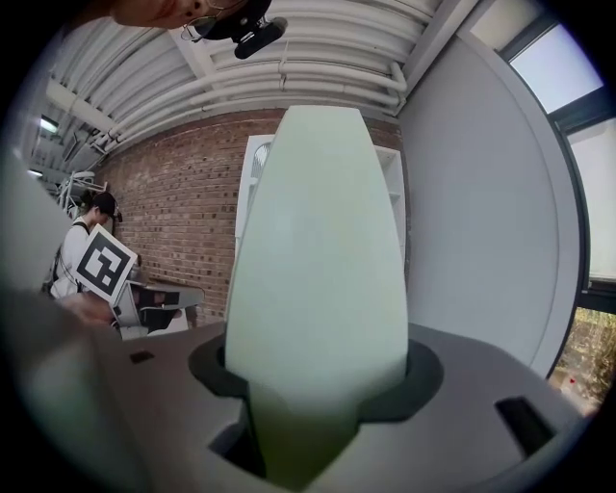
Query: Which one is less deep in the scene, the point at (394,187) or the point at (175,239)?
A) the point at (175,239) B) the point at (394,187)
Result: B
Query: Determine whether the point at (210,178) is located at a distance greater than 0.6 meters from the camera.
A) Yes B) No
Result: A
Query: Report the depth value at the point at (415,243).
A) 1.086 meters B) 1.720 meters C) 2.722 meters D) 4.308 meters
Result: A
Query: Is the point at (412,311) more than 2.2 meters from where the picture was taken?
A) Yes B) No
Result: B
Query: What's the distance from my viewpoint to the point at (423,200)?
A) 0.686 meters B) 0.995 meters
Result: B
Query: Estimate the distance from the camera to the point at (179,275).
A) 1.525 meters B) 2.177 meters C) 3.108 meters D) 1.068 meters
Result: D
